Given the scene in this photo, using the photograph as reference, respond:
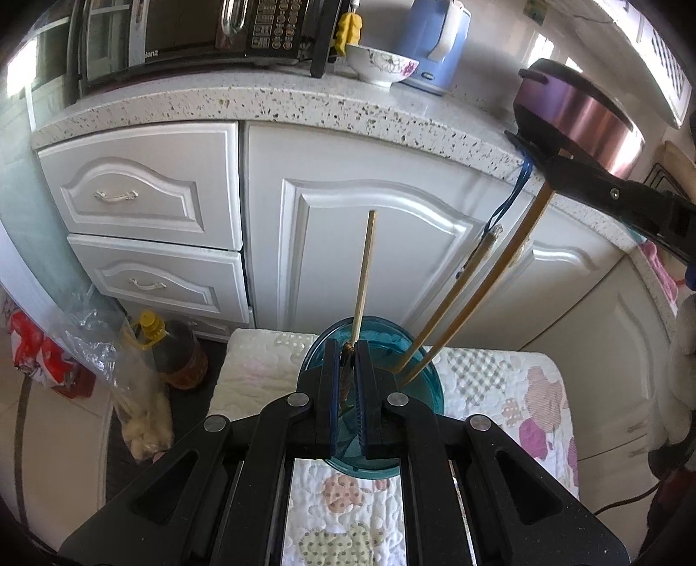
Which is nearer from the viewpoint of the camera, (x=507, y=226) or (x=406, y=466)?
(x=406, y=466)

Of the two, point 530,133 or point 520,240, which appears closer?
point 520,240

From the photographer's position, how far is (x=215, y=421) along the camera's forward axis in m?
0.067

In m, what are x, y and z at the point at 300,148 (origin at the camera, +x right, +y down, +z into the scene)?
(-0.055, -0.171, 0.304)

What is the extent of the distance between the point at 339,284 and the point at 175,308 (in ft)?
1.273

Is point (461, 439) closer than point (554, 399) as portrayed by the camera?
Yes

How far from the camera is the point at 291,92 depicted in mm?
230

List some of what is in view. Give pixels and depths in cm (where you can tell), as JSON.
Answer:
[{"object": "teal glass cup", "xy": [424, 383]}, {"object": "quilted floral cloth", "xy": [500, 383], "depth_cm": 35.3}, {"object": "oil bottle", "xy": [174, 348], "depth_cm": 52.4}, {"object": "pale wooden chopstick", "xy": [366, 270]}, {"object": "purple cooker", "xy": [574, 117]}]

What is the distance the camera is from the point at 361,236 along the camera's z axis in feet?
1.394

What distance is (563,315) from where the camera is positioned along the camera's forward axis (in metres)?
0.639

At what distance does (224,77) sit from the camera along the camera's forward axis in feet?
0.837

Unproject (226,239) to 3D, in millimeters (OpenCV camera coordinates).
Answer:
(-189, -72, 399)

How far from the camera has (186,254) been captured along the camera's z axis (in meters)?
0.408

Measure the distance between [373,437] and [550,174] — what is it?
0.136m

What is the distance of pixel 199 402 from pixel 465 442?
0.826m

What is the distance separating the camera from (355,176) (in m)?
0.340

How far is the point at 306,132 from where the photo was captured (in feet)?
0.930

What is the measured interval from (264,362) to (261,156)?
26.3 centimetres
